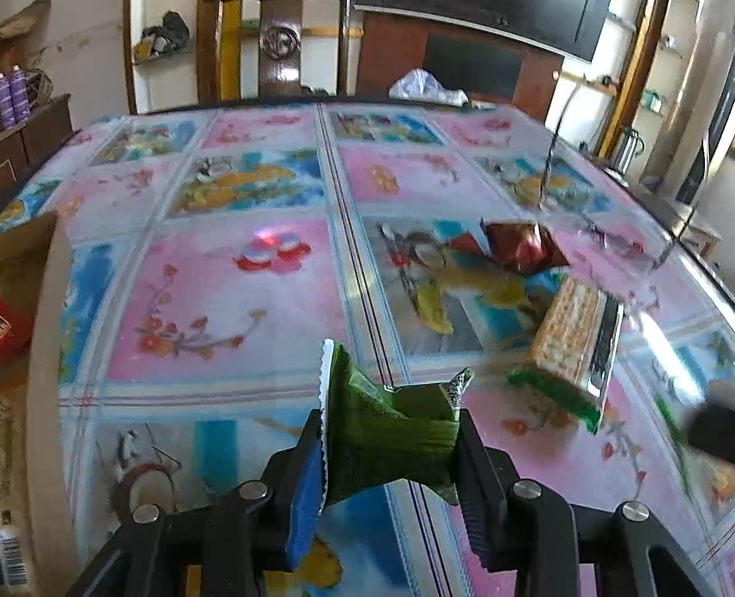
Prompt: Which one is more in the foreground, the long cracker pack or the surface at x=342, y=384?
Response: surface at x=342, y=384

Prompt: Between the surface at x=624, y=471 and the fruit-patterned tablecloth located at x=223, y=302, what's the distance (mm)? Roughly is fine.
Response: 227

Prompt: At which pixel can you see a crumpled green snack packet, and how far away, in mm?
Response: x=392, y=416, 104 mm

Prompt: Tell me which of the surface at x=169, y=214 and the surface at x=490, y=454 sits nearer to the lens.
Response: surface at x=490, y=454

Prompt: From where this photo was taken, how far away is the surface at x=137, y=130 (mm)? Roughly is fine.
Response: 394

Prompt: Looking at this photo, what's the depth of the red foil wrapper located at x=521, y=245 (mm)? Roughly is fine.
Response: 210

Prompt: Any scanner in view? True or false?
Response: false

